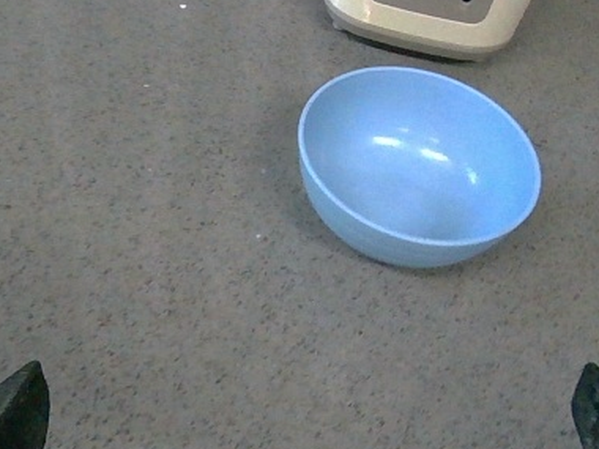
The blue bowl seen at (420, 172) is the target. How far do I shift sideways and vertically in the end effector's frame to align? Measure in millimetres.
The gripper should go 100 mm to the right and 82 mm down.

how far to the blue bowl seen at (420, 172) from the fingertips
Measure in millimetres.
Around 312 mm to the blue bowl.

